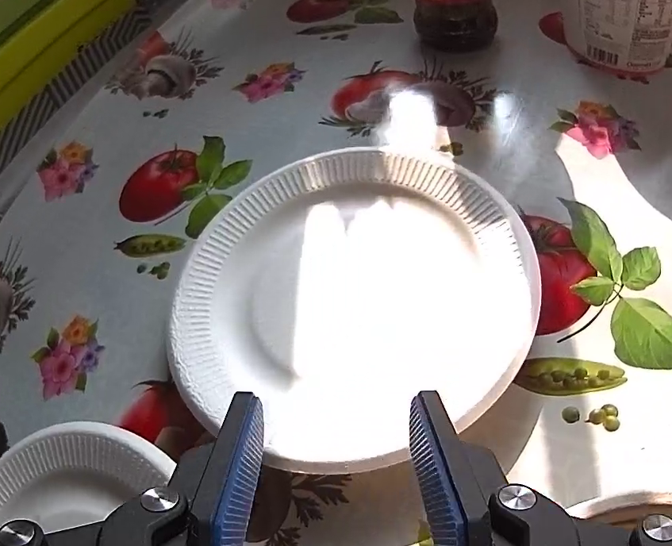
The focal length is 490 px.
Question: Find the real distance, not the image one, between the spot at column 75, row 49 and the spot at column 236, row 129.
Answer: 0.303 m

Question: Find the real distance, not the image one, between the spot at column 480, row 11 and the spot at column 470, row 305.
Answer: 0.232 m

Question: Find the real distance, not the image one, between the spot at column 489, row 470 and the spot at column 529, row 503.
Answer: 0.014 m

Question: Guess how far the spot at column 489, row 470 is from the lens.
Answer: 0.088 m

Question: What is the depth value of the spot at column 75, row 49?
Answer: 0.464 m

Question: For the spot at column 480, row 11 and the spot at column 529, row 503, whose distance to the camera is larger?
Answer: the spot at column 480, row 11

